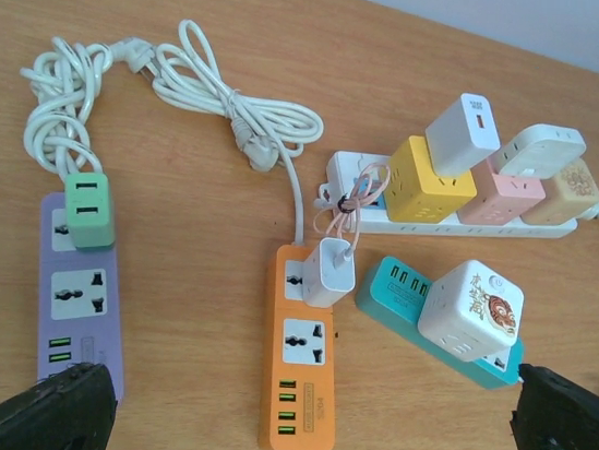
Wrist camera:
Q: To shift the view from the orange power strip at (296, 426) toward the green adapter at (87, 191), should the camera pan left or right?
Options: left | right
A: left
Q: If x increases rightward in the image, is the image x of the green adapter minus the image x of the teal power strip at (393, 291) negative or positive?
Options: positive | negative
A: negative
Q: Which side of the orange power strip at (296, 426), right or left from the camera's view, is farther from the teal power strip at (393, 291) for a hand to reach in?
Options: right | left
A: left
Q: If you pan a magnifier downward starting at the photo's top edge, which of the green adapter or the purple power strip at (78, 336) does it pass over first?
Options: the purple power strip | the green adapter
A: the green adapter
